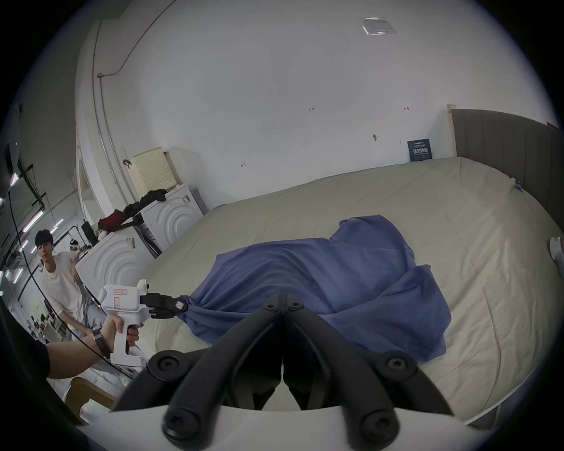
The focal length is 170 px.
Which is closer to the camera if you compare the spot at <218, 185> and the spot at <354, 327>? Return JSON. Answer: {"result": "spot at <354, 327>"}
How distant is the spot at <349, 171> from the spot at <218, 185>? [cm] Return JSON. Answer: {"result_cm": 109.9}
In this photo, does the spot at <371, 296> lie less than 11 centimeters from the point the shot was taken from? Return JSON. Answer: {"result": false}
